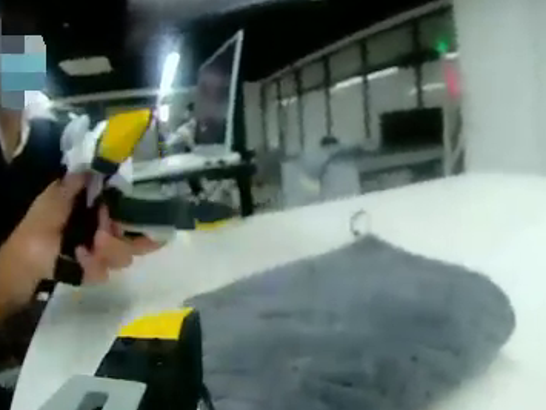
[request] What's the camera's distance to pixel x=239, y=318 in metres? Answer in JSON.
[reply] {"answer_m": 0.24}
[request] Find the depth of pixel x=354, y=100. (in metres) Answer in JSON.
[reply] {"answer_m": 4.53}
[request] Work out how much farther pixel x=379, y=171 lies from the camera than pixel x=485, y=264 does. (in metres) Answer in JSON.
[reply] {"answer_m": 1.95}
